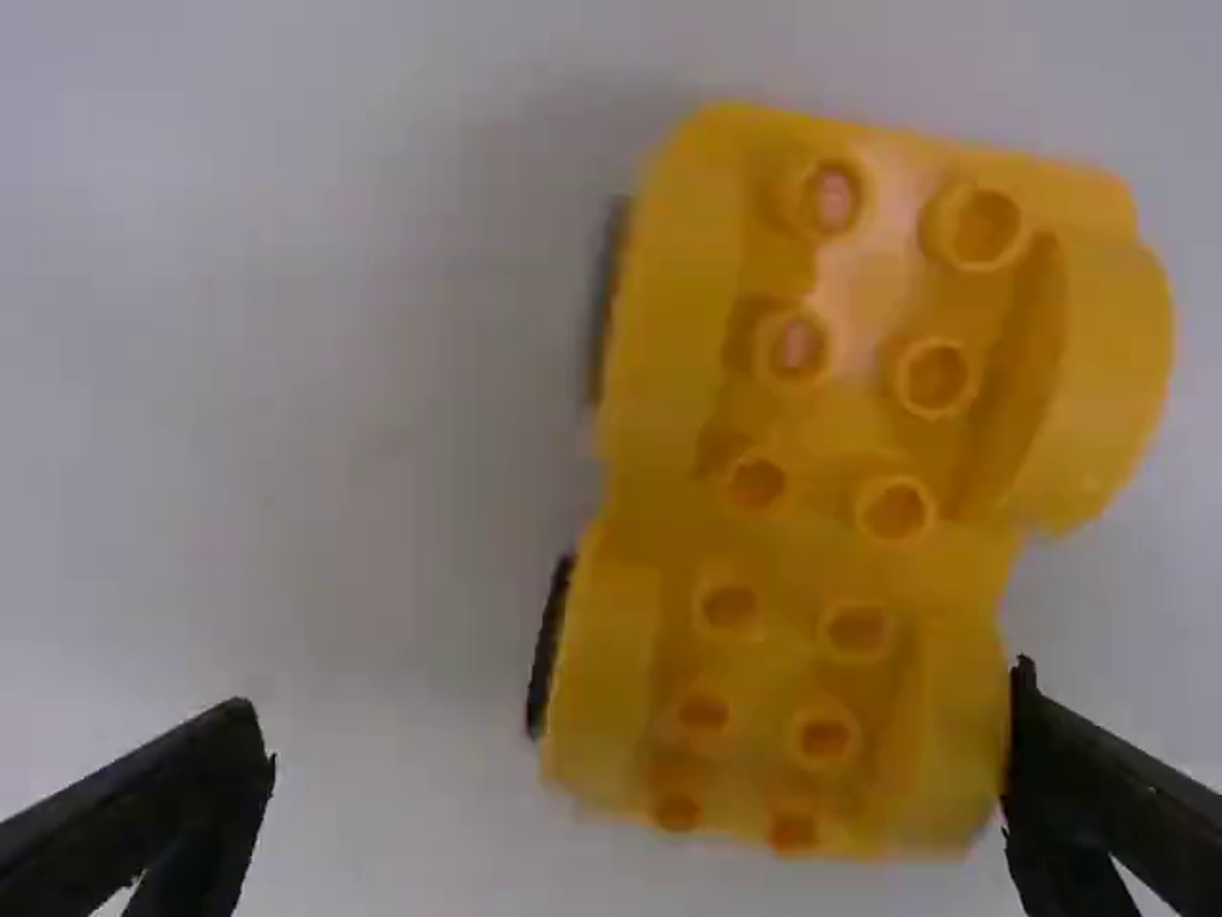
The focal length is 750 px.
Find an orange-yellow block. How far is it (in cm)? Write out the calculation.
Position in the image: (888, 348)
Endpoints: (801, 853), (925, 138)
Size in the image = √((925 − 801)² + (853 − 138)²) = 726 px
Real size ≈ 7.9 cm
Distance from the camera = focal length × real size ÷ size in the image = 750 × 7.9 ÷ 726 = 8.2 cm
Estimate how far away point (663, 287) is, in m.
0.07
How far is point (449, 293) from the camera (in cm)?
10.1
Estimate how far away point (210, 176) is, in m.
0.10
